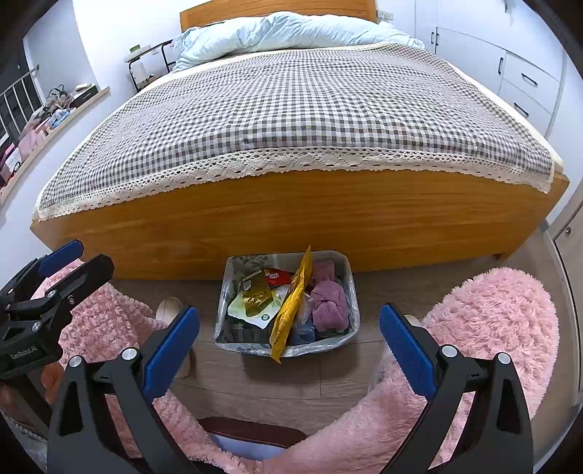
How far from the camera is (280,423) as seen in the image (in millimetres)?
414

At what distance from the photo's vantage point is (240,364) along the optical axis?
51.7cm

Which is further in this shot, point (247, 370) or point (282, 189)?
point (247, 370)

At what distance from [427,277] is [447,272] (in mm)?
83

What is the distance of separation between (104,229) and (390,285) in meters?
0.837

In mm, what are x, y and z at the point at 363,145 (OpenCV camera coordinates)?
(103, -135, 282)

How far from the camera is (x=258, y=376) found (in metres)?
0.495

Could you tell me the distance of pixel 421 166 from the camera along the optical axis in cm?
28.9

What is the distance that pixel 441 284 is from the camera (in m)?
0.563

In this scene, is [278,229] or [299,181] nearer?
[299,181]

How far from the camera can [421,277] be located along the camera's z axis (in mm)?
586

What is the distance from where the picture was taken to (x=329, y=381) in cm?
47.2

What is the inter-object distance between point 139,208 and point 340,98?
481 mm

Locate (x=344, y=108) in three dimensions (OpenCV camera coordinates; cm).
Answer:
(8.5, -20.8, 29.8)

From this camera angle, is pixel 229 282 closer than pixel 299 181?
No

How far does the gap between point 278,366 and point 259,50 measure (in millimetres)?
1481

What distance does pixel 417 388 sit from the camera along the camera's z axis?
2.73 inches

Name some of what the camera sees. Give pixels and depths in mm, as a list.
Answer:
- lined bin [350, 288]: 422 mm
- yellow bag [292, 303]: 385 mm
- wood floor [270, 379]: 489 mm
